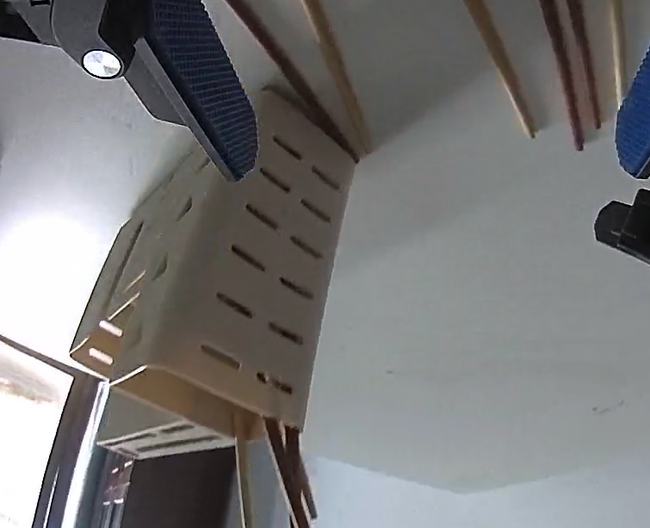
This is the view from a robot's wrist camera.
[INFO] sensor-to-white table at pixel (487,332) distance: 0.474 metres
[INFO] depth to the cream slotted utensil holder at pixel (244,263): 0.235 metres
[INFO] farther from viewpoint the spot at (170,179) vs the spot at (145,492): the spot at (145,492)
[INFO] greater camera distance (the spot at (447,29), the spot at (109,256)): the spot at (109,256)
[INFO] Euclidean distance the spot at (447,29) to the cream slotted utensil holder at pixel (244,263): 0.153 metres
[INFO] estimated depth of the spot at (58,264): 0.496 metres
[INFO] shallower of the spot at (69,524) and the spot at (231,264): the spot at (231,264)
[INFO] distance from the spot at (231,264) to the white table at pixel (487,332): 0.316 metres
